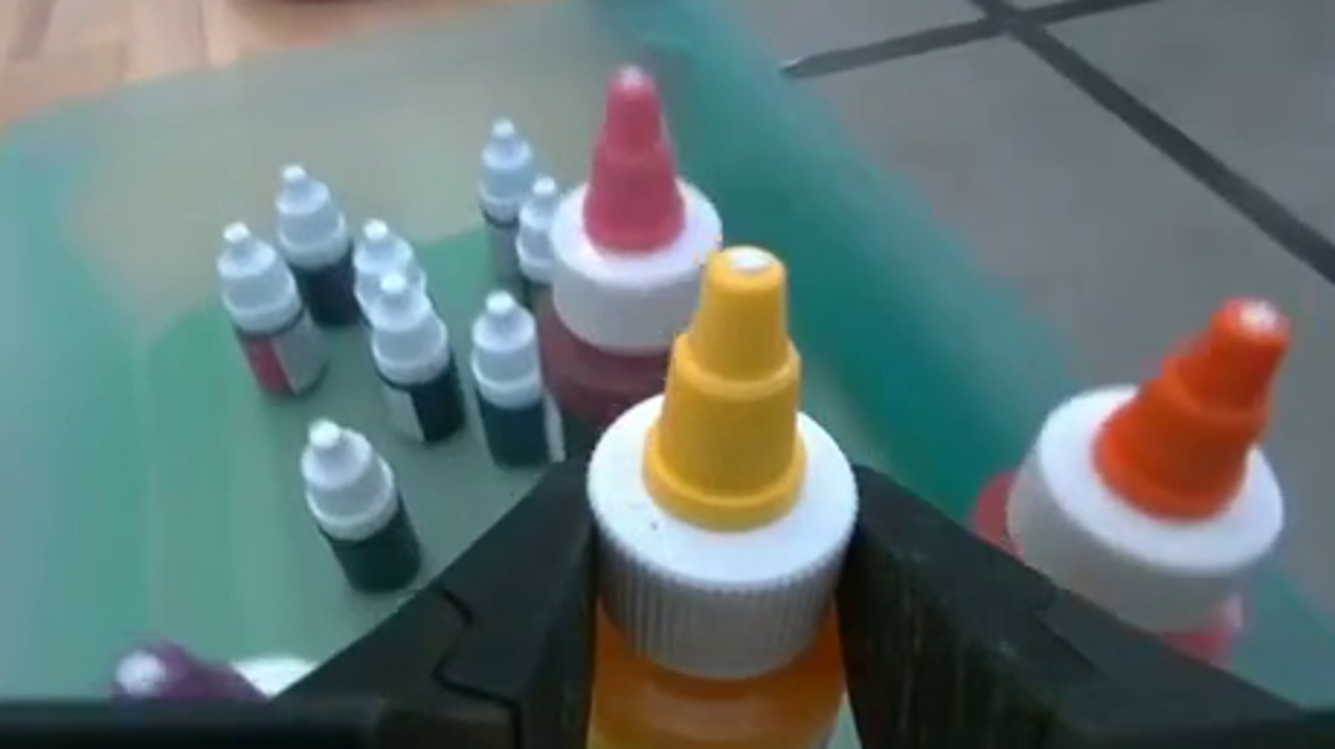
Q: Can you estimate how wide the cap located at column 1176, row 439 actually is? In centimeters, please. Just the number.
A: 1.3
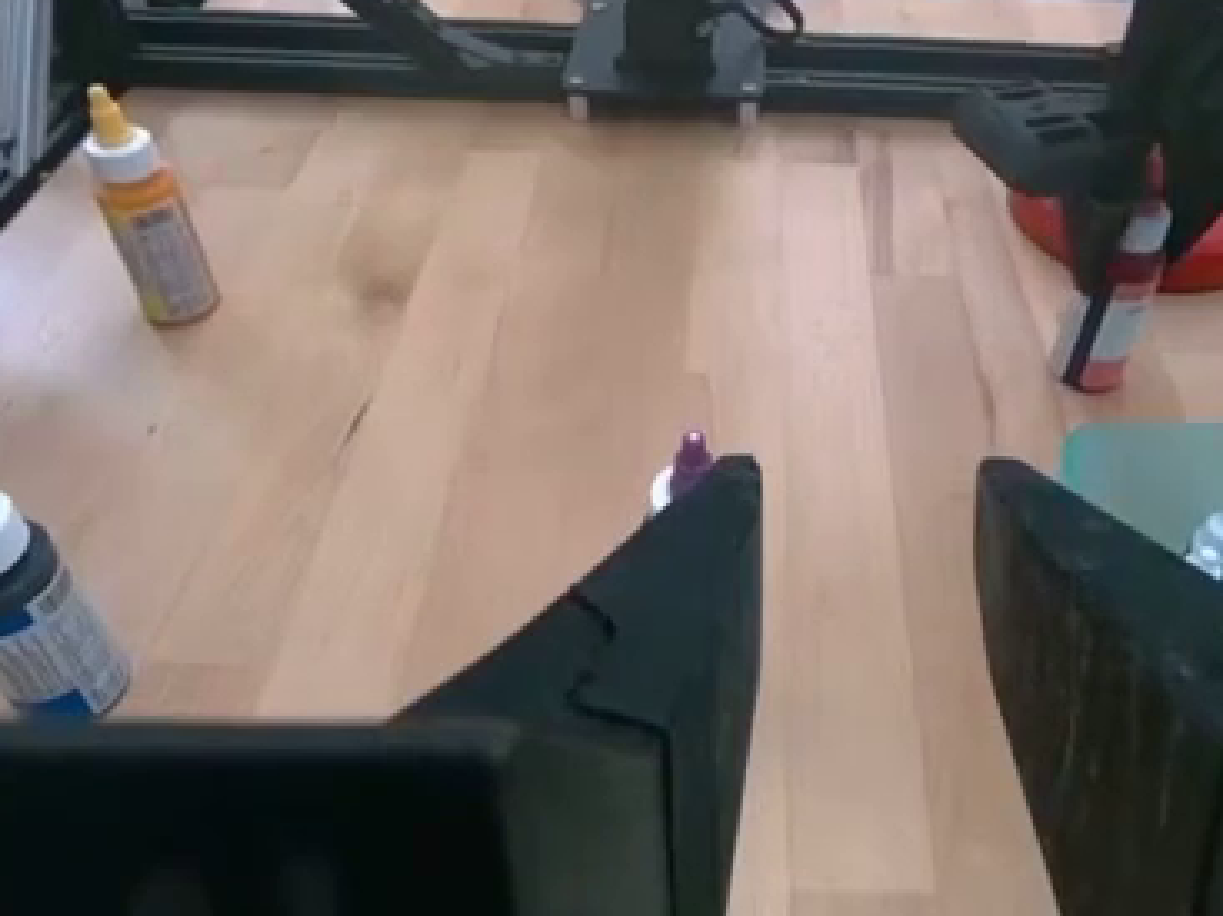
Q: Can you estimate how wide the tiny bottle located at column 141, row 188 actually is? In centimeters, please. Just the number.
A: 3.4
